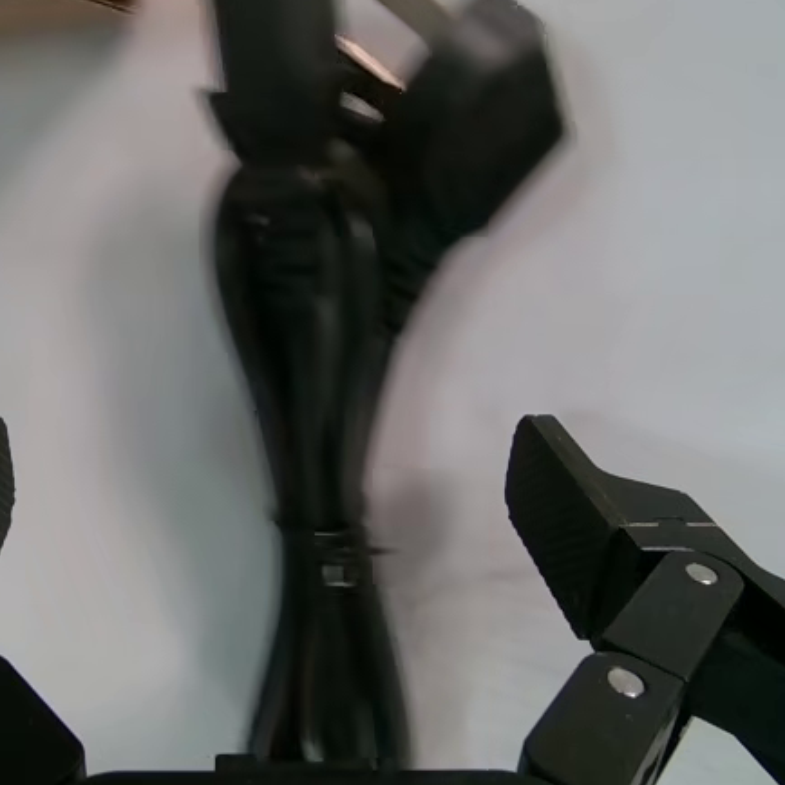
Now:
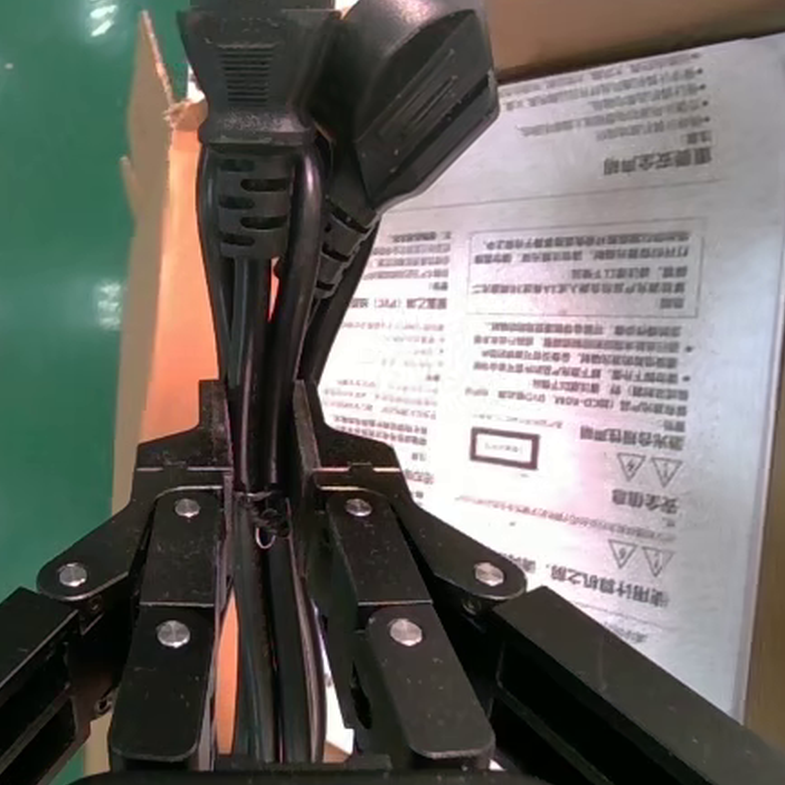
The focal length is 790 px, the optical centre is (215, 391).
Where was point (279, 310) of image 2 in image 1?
moved
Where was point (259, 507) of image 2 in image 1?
moved
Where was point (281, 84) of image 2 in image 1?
moved
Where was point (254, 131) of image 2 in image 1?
moved
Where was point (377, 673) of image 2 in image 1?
on the gripper
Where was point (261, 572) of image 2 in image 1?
moved
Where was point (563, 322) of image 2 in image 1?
out of view
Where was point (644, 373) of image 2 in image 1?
out of view
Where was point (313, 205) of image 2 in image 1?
moved
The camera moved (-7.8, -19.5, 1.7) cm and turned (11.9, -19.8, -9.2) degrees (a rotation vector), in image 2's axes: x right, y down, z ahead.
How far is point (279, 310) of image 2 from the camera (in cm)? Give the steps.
Same point in image 1: it moved, so can't triangulate
Depth by eye ≈ 14.1 cm
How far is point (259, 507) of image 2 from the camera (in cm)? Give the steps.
Same point in image 1: it moved, so can't triangulate
Depth by eye ≈ 14.9 cm
